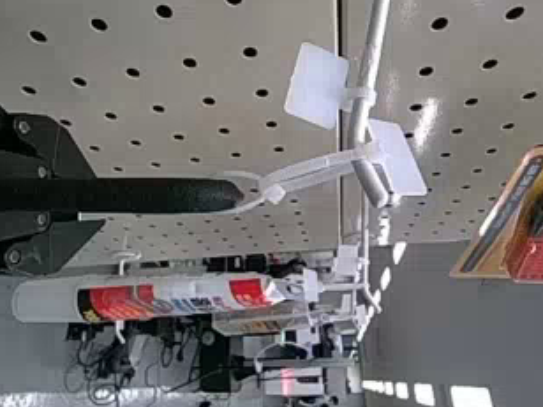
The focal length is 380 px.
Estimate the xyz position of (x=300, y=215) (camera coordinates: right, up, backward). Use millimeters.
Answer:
(27, -12, -365)

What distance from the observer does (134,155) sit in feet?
0.833

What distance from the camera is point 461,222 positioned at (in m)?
0.388

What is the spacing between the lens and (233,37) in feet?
0.546

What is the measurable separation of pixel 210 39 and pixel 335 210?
221 mm

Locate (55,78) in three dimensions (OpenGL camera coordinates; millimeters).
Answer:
(-108, 62, -185)

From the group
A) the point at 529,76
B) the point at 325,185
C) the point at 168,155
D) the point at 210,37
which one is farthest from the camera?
the point at 325,185

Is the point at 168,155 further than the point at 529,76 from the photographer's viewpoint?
Yes

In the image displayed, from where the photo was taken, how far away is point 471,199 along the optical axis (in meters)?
0.336

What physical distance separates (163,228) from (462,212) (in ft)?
0.952

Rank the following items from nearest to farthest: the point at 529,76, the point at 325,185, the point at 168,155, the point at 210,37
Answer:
the point at 210,37 < the point at 529,76 < the point at 168,155 < the point at 325,185

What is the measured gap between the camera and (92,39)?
0.536 feet

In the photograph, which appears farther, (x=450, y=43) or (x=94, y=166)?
(x=94, y=166)

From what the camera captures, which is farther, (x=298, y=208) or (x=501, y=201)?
(x=298, y=208)

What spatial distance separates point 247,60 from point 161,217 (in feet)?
0.714

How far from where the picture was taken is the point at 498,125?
0.761 feet

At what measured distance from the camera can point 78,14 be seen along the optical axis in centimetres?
15.2

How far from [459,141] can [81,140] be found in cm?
24.0

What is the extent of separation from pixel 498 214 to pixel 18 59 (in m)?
0.252

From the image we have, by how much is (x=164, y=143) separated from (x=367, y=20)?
141 mm

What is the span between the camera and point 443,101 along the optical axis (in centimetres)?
21.0

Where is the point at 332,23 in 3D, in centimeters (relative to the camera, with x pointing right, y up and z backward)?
(2.6, 7.7, -16.2)

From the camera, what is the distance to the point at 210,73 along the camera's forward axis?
185mm
